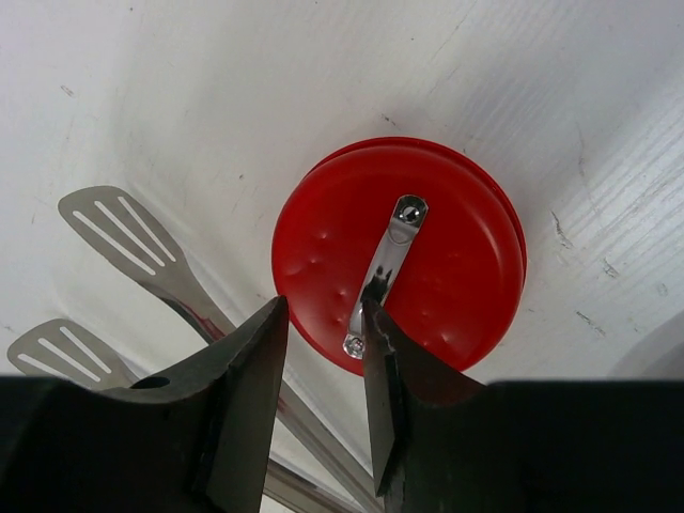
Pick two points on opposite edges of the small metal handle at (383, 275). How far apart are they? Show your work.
Physical size ≈ 1.0 cm
Opposite edges: (369, 270), (394, 280)
Size in pixels = √((394 − 369)² + (280 − 270)²) = 27 px
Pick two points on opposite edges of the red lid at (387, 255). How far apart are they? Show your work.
Physical size ≈ 10.2 cm
Opposite edges: (273, 261), (524, 248)
Size in pixels = √((524 − 273)² + (261 − 248)²) = 251 px
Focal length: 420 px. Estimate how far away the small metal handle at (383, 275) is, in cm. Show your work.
Distance = focal length × physical size ÷ size in pixels = 420 × 1.0 ÷ 27 = 15.6 cm
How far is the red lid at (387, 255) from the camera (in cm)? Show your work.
Distance = focal length × physical size ÷ size in pixels = 420 × 10.2 ÷ 251 = 17.1 cm
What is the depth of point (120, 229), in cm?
20.2
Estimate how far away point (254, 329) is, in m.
0.111
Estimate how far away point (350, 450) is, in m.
0.244
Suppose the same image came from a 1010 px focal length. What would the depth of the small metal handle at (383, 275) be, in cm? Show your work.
Distance = focal length × physical size ÷ size in pixels = 1010 × 1.0 ÷ 27 = 37.4 cm
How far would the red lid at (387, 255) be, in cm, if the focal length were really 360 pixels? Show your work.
Distance = focal length × physical size ÷ size in pixels = 360 × 10.2 ÷ 251 = 14.6 cm
